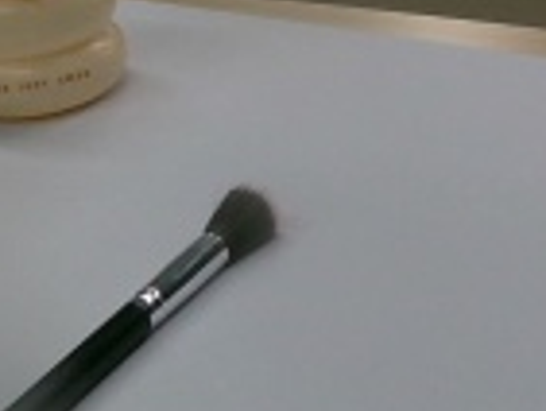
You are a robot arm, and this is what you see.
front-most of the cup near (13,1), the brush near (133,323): the brush
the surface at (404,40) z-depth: 51 centimeters
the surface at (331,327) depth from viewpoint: 27 centimeters
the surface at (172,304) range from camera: 28 centimeters
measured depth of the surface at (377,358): 26 centimeters
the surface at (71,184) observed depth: 38 centimeters
